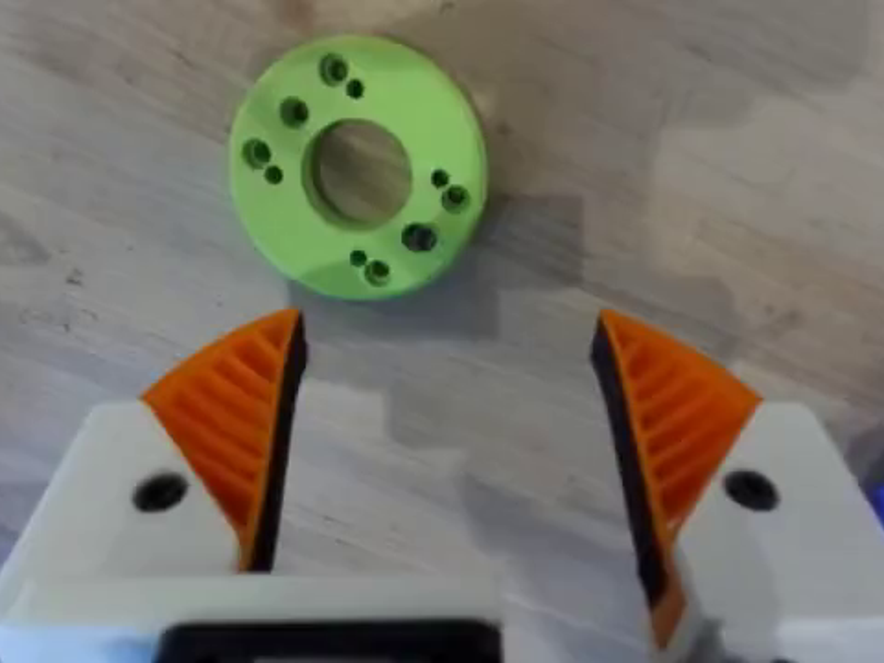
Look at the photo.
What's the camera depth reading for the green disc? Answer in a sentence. By my estimate, the green disc is 22.5 cm from the camera.
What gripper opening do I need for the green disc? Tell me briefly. Edge to edge, the green disc spans 8.7 cm.
